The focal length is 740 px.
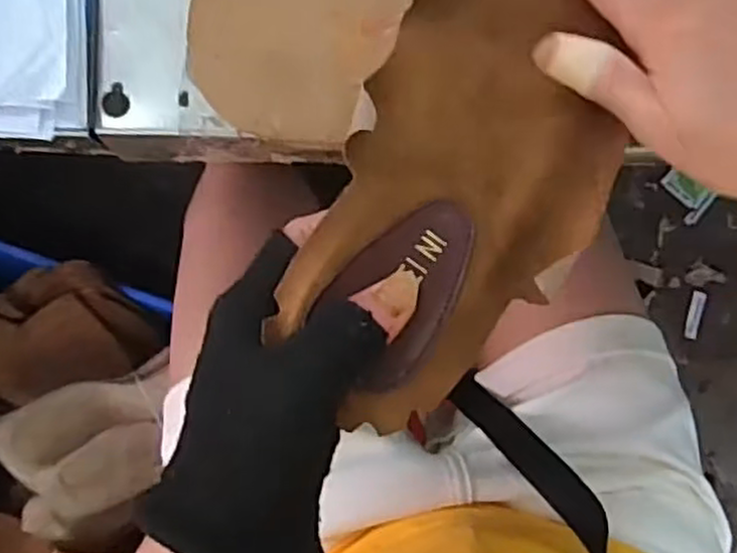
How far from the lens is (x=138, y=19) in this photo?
0.306 metres

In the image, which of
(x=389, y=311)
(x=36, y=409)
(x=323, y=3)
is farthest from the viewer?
(x=36, y=409)

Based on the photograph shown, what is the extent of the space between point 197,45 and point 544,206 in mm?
152

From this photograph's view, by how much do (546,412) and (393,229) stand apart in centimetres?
24.0

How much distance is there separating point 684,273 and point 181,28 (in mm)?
902

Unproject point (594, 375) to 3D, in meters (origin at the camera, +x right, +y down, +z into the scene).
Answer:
(0.144, 0.063, 0.453)

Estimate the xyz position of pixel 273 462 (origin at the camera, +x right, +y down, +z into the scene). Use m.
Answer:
(-0.030, 0.062, 0.246)

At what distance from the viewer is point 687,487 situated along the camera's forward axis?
450 millimetres

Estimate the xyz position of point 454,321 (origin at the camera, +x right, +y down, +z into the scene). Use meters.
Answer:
(0.032, 0.016, 0.261)

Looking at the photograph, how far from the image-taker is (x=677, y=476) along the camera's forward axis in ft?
1.468

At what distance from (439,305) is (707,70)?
12.3cm

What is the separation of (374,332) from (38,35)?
0.169m

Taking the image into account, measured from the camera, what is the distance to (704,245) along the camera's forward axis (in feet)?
3.393

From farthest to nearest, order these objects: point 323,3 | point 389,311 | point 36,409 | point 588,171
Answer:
point 36,409, point 323,3, point 588,171, point 389,311

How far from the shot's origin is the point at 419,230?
0.262m

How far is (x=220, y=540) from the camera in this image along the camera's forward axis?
0.238 metres

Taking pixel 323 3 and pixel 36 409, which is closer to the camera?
pixel 323 3

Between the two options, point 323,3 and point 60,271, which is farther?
point 60,271

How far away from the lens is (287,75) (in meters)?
0.305

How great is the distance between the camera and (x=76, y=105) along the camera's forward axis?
292mm

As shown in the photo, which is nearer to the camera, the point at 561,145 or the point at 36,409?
the point at 561,145

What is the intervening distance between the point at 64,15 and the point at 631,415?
36.6 centimetres

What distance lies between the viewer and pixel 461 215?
0.267m
